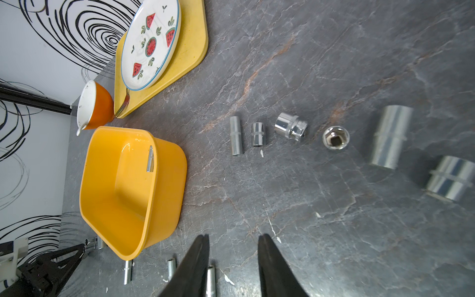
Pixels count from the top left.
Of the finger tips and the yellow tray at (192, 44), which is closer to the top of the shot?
the yellow tray at (192, 44)
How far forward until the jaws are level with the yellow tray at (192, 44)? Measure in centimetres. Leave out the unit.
27.7
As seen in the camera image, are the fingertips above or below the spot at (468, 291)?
above
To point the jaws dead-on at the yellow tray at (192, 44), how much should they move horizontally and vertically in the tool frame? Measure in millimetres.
75 left, then 109 up
